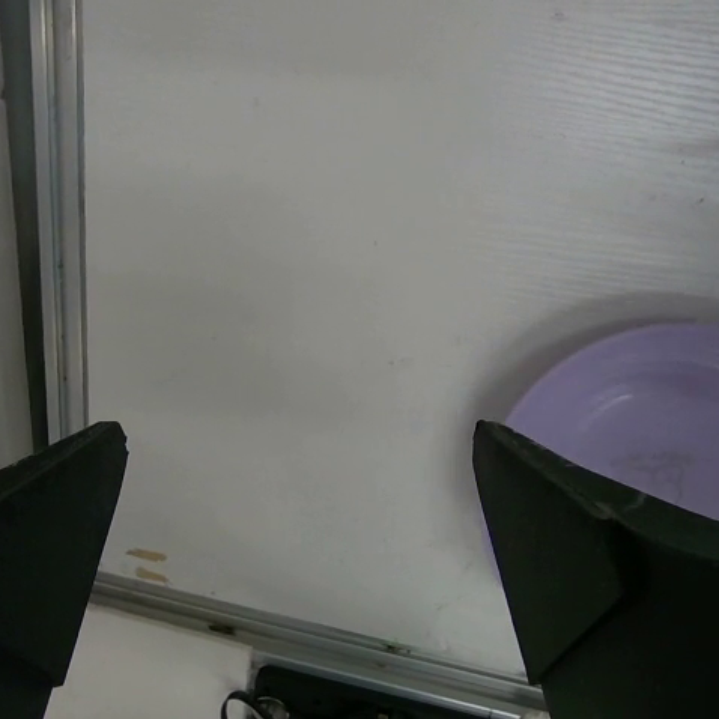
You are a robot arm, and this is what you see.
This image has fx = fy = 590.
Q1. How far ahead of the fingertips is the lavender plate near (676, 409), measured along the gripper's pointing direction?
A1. 10.5 centimeters

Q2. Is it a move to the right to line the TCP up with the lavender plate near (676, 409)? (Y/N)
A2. Y

